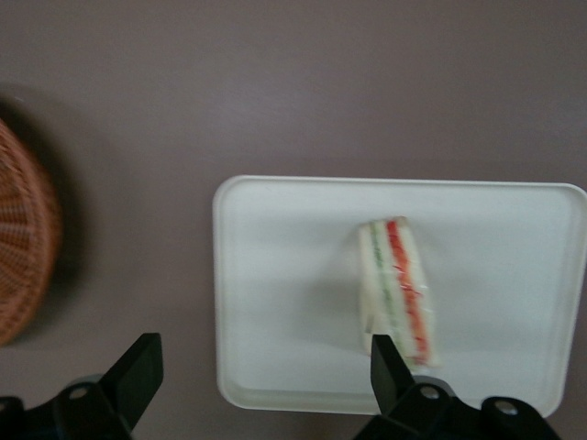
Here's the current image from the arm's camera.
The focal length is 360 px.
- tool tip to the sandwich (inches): 7
